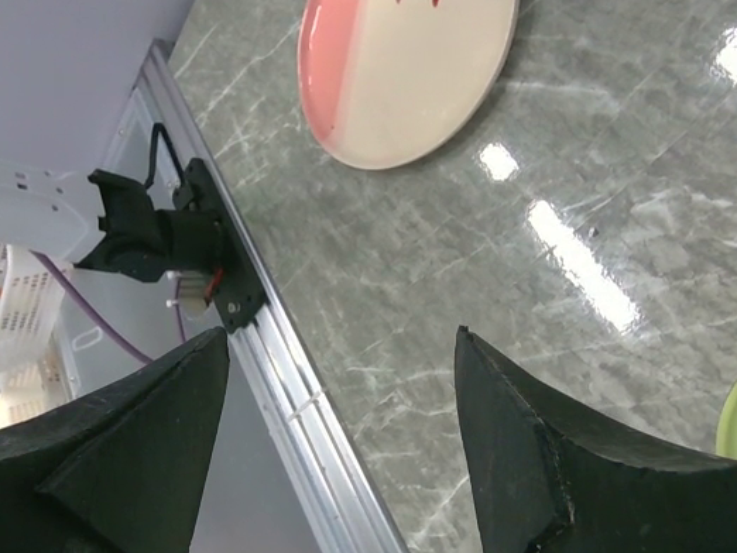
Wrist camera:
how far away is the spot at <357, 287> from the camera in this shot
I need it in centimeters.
45.5 cm

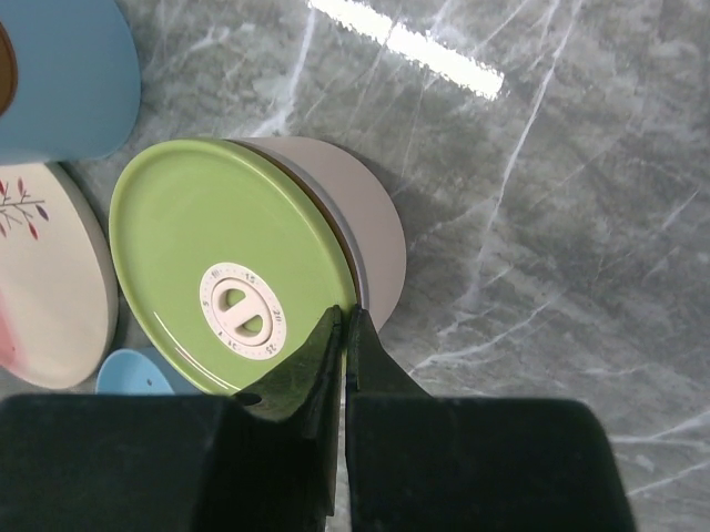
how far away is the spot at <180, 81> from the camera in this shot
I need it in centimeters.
23.6 cm

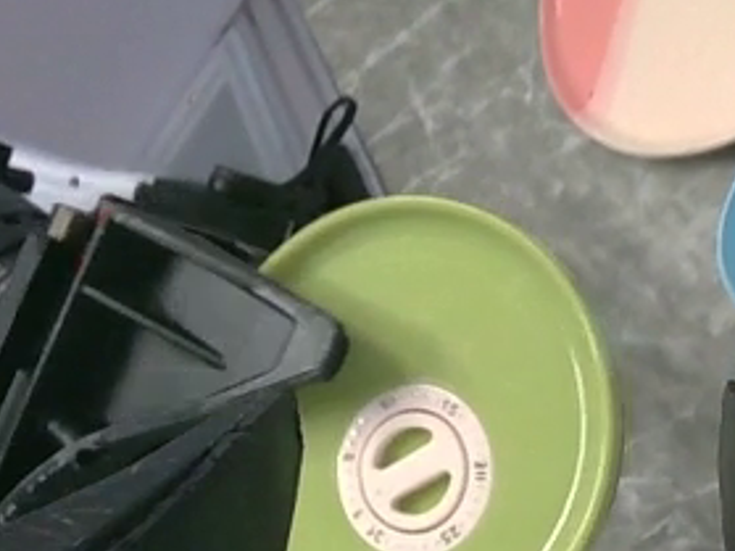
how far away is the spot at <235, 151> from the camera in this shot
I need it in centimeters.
82.1 cm

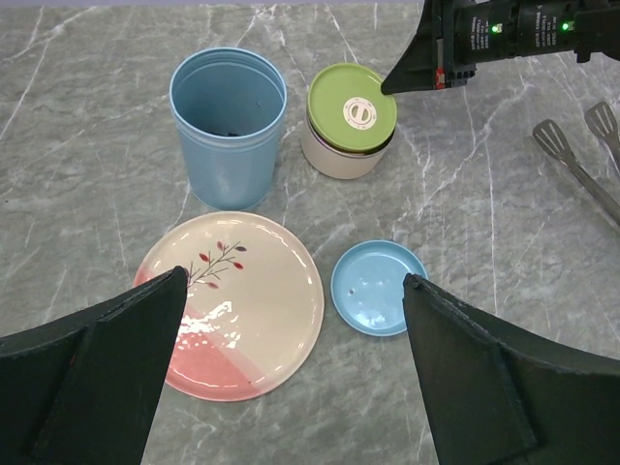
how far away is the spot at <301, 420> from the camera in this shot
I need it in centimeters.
40.2 cm

